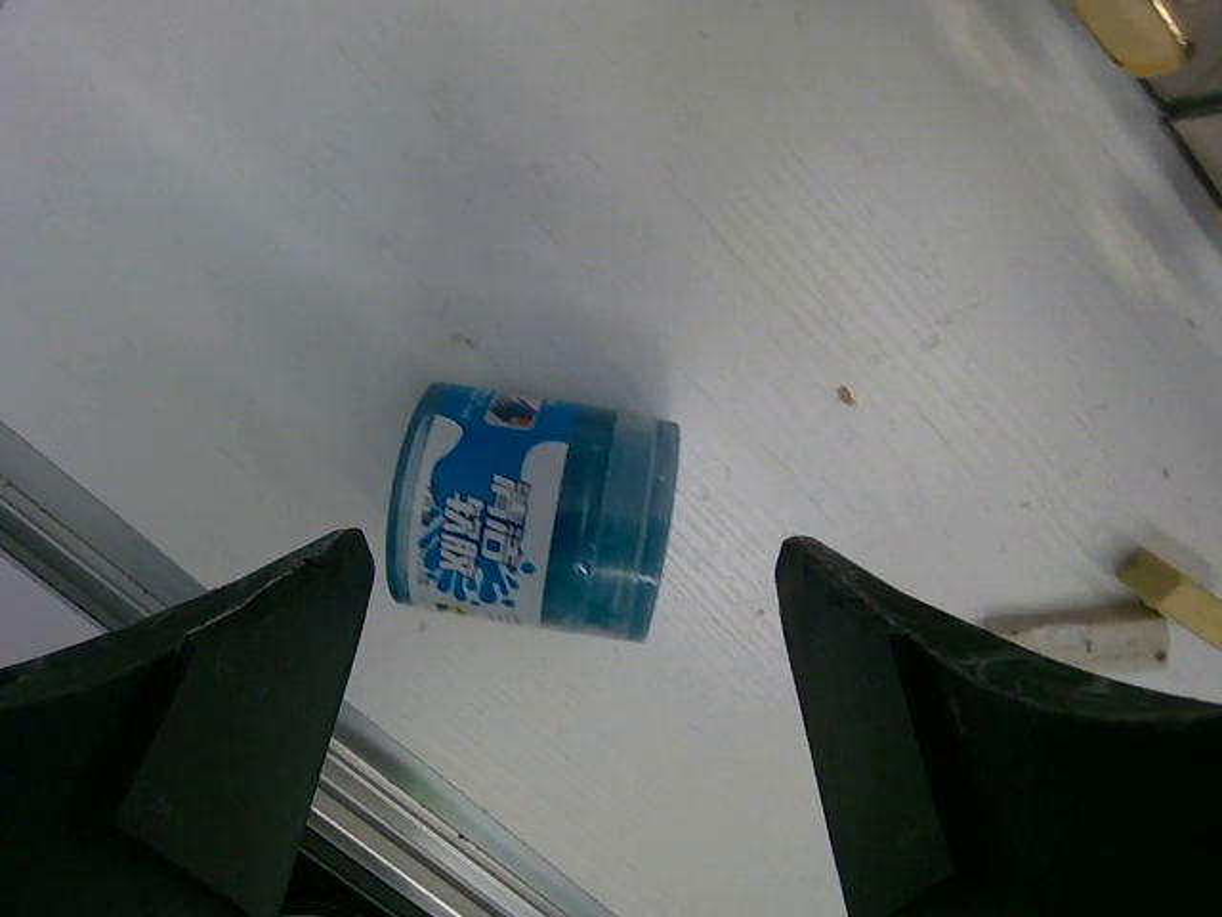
Can you estimate how wide the blue jar located at [531, 505] actually is? Give it in centimeters.
To grasp the blue jar located at [531, 505], the gripper must open about 6.9 cm.
What's the camera's distance to the blue jar located at [531, 505]? Give it in centimeters.
The scene depth at the blue jar located at [531, 505] is 18.5 cm.
